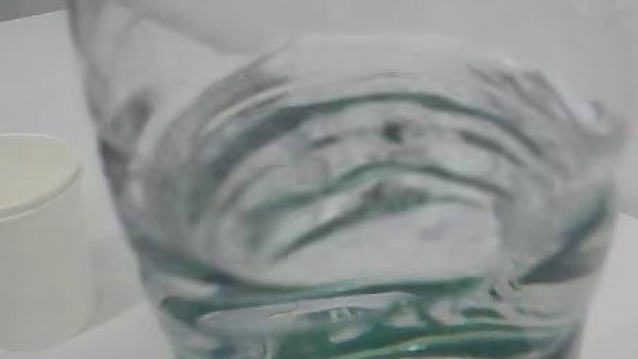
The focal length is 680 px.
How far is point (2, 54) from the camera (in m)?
0.71
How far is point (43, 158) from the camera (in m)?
0.35
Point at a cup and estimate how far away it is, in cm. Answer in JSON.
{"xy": [9, 228], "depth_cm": 30.0}
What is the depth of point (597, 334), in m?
0.36
